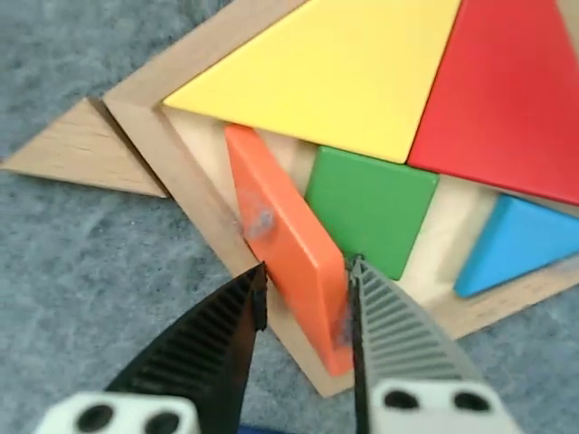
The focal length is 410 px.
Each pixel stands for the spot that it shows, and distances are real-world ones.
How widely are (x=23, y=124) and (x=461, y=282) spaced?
0.141 metres

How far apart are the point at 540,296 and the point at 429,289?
3.2 centimetres

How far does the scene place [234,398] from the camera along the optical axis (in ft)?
0.320

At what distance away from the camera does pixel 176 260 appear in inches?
5.27

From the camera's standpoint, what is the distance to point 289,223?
0.103 metres

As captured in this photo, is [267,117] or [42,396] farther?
[42,396]

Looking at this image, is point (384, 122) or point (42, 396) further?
point (42, 396)

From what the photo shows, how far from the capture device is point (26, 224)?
0.431 ft

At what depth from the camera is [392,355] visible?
0.086 meters

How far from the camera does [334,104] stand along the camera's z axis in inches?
4.18

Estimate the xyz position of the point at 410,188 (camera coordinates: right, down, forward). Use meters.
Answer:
(0.033, -0.008, 0.113)

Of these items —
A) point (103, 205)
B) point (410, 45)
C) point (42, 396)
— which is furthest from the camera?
point (42, 396)

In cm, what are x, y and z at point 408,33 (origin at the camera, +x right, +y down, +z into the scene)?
(2.9, -4.5, 10.0)

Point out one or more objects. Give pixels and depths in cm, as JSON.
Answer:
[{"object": "green square", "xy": [371, 203], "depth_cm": 11.5}, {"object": "square wooden tray", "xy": [145, 117], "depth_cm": 11.0}]

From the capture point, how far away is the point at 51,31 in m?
0.111

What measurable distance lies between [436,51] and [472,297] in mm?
76

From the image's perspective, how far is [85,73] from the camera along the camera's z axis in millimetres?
115

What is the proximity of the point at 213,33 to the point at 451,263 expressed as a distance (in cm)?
9.6
